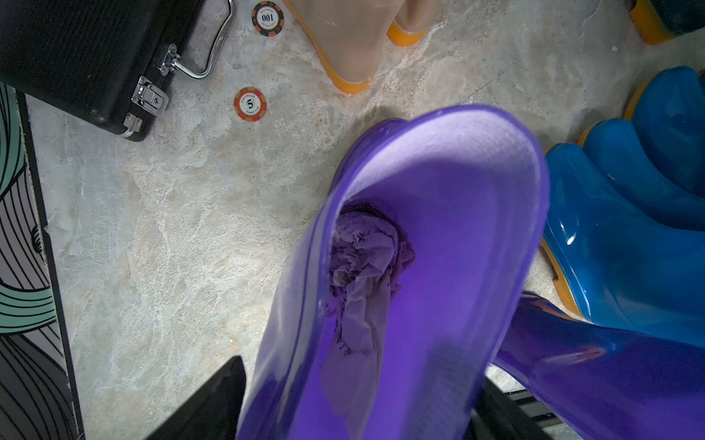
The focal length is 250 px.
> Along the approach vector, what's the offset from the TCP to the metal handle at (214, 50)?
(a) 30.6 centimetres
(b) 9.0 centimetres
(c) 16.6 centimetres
a
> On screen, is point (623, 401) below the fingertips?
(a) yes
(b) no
a
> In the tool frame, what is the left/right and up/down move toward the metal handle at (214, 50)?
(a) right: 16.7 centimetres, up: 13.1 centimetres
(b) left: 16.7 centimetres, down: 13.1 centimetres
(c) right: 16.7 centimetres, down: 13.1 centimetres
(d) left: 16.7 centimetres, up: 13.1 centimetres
d
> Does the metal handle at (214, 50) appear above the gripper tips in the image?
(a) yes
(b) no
a
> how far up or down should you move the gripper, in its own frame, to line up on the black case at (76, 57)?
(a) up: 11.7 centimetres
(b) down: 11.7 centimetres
a
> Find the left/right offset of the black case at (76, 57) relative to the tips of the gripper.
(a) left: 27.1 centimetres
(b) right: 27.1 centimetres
a
